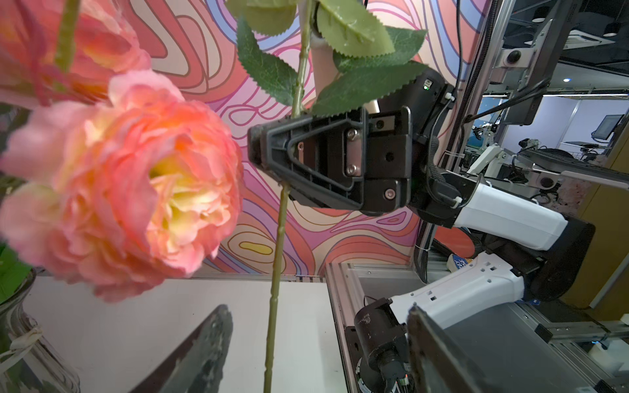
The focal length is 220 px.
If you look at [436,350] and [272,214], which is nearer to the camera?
[436,350]

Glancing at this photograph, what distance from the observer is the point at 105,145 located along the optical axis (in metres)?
0.07

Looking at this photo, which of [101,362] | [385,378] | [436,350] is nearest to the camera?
[436,350]

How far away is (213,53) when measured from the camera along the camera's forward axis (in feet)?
1.49

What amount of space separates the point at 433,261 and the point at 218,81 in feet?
2.67

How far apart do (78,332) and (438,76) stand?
0.69m

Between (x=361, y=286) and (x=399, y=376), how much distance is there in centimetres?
27.4

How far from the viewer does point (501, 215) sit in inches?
11.44

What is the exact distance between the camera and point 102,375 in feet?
1.17

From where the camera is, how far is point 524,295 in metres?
0.34

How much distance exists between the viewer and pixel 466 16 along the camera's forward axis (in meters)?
0.49

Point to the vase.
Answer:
[23, 343]

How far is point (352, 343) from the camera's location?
45.3 centimetres

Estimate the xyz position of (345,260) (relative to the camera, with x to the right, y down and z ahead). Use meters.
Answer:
(0.094, 0.198, 0.687)

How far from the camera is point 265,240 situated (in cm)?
62.7

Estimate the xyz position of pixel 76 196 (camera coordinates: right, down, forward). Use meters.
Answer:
(-0.074, 0.001, 0.068)

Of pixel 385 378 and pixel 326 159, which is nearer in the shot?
pixel 326 159

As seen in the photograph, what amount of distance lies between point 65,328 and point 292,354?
43.1 cm
